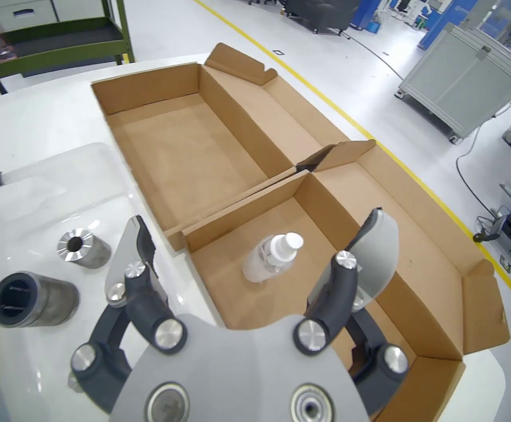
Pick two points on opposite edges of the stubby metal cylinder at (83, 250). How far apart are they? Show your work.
Actual span ≈ 3.8 cm
Edges: (79, 264), (89, 231)
Apparent span = √((89 - 79)² + (264 - 231)²) = 34 px
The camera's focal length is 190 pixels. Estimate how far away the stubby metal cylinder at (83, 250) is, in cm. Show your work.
Depth = focal length × actual span / apparent span = 190 × 3.8 / 34 = 21.2 cm
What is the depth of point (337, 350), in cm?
24.0
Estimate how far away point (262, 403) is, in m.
0.044
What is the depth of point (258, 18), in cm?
240.0
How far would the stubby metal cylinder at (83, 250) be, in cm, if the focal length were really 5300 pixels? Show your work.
Depth = focal length × actual span / apparent span = 5300 × 3.8 / 34 = 592.4 cm
